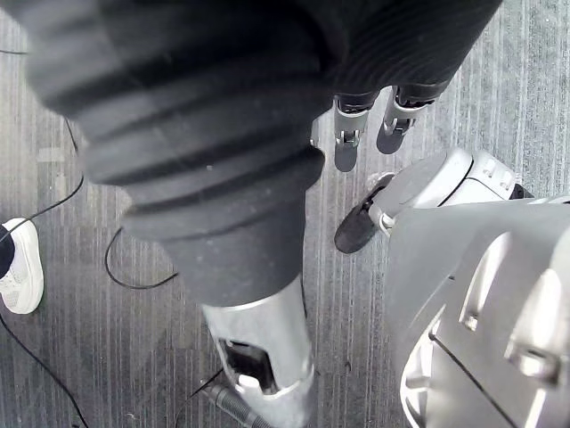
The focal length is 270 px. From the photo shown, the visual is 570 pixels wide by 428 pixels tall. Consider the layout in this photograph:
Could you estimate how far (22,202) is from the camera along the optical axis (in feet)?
2.72

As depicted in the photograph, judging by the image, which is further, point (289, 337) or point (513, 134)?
point (513, 134)

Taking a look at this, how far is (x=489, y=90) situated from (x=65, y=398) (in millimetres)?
1367

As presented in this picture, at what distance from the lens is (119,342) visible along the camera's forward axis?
75.4 centimetres

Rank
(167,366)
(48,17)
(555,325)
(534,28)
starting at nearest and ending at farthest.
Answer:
(48,17)
(555,325)
(534,28)
(167,366)

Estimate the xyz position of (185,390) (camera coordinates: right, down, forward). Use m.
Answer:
(-0.244, 0.439, 0.712)

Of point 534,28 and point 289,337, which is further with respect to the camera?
point 534,28

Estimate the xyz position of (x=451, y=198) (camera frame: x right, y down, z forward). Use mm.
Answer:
(145, -22, 225)

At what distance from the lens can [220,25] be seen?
41 millimetres

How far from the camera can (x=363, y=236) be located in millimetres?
559

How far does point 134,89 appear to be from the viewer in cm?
4.1

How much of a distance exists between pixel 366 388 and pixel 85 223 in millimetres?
860

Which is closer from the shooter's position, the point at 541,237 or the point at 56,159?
the point at 541,237

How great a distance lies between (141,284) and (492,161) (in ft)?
2.59

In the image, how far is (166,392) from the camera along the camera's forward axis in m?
0.73

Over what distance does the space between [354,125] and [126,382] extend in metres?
0.91

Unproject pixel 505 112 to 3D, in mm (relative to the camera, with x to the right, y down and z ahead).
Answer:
(458, -226, 537)

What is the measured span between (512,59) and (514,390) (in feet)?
2.39

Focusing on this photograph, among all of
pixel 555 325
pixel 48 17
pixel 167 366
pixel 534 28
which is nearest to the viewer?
pixel 48 17

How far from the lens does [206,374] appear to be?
694 mm

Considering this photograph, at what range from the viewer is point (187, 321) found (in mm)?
701

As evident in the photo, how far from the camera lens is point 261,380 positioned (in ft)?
0.24

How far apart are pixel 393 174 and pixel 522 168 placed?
0.25 m
